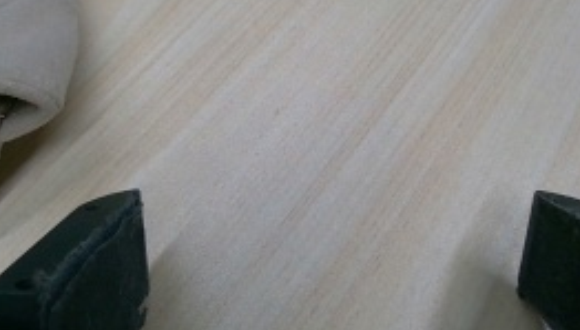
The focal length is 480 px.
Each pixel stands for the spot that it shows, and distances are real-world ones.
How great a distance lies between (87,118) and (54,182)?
20 millimetres

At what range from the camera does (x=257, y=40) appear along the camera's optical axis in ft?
0.47

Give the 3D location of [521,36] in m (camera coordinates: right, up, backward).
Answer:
(0.068, 0.038, -0.143)

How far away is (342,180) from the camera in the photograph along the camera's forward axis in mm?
119

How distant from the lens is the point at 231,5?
149mm

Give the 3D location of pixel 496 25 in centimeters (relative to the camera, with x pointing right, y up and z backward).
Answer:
(6.2, 4.2, -14.5)

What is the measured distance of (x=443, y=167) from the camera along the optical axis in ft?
0.40

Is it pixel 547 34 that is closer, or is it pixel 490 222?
pixel 490 222

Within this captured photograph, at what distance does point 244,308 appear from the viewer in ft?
0.34

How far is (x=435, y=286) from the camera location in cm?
10.6

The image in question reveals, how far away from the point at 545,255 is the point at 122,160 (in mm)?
97

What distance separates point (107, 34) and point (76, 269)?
3.85 inches

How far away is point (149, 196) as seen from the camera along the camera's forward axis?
118mm

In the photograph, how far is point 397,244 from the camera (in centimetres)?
11.1

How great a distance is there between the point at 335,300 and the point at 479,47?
86 millimetres

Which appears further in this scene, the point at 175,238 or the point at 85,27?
the point at 85,27

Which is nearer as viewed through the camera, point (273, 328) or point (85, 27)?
point (273, 328)

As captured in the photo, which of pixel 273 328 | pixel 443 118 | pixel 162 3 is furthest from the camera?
pixel 162 3

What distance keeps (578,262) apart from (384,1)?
10.1 centimetres

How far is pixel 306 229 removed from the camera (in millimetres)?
113

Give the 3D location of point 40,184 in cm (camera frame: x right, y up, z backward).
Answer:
(-6.2, -0.5, -11.9)

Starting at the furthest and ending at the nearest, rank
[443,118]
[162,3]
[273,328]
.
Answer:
[162,3] → [443,118] → [273,328]
